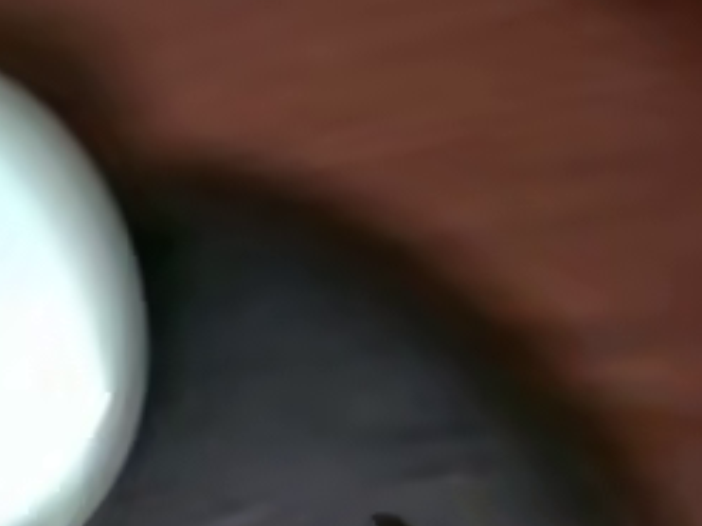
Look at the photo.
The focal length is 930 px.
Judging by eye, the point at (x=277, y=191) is 288 millimetres from the camera.
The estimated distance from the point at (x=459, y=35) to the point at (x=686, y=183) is 72 millimetres.
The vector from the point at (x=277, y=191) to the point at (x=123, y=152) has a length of 55 millimetres.
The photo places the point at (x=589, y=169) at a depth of 272 millimetres.
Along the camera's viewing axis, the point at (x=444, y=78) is 282 millimetres out.
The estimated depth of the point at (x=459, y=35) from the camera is 281 millimetres.
